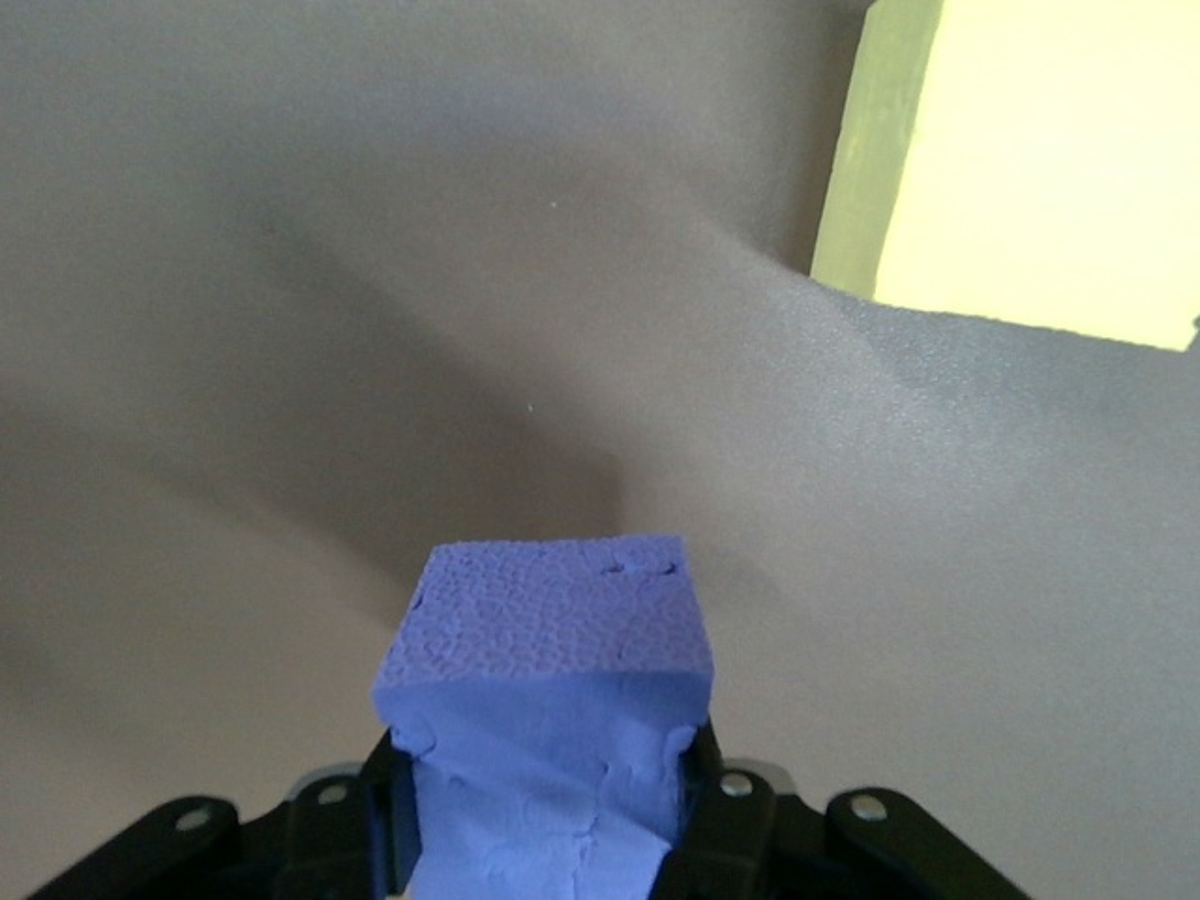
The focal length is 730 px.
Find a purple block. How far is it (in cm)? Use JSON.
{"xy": [544, 685], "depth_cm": 12.6}
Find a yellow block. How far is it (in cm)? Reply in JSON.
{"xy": [1015, 182], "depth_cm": 12.7}
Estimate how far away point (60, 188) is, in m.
0.195
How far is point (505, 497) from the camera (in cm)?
21.2
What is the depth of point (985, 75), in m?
0.122
